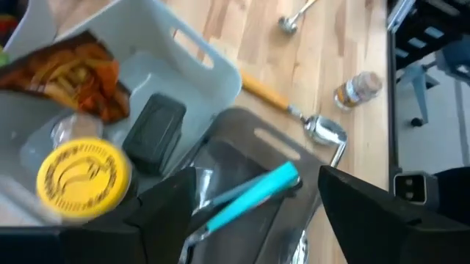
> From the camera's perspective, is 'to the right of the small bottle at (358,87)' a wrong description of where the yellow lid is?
yes
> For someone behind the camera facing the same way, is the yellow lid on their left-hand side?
yes
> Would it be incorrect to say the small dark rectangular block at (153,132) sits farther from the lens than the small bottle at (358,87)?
yes
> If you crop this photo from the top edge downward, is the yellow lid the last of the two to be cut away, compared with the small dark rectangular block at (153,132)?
yes
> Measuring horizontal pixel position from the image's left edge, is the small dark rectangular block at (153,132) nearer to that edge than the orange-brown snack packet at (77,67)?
no
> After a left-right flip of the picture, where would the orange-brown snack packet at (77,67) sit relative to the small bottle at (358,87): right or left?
right
